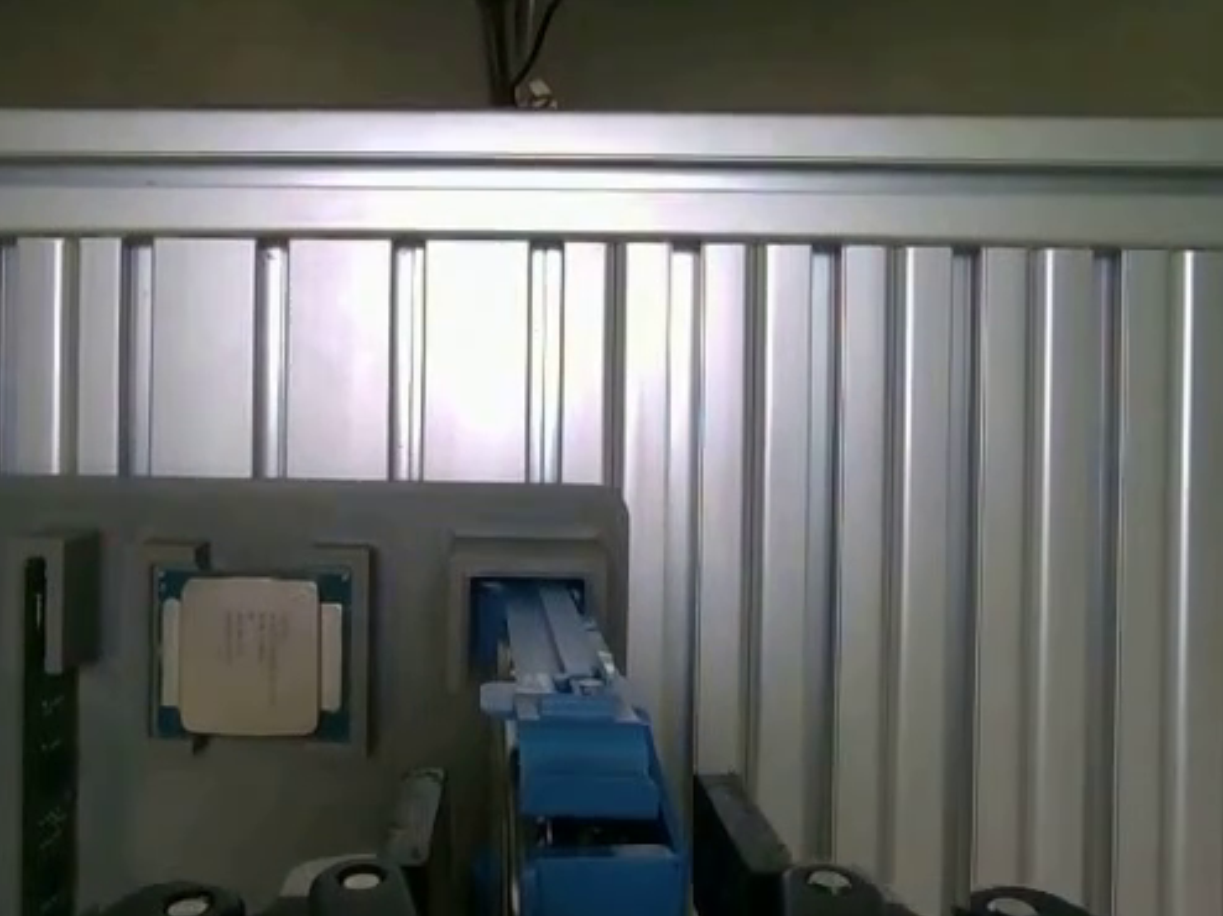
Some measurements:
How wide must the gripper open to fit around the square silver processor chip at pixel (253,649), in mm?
38 mm
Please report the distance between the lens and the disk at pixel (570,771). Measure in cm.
11.8 cm
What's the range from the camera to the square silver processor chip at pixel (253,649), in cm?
26.0 cm
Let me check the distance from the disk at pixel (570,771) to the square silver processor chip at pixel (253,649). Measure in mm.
161 mm
